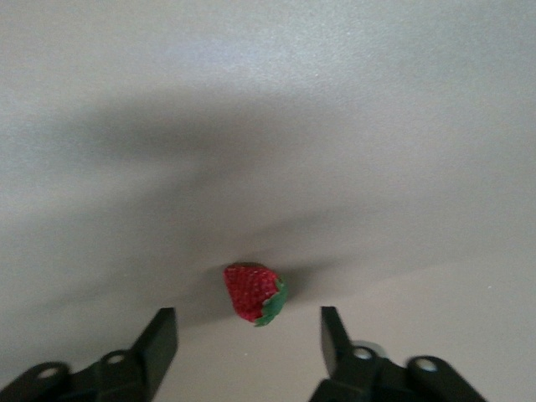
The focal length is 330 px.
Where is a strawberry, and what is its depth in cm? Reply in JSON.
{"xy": [257, 292], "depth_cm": 17.0}
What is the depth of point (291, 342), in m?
0.208
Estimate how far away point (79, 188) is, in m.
0.166
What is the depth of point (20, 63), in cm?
14.6
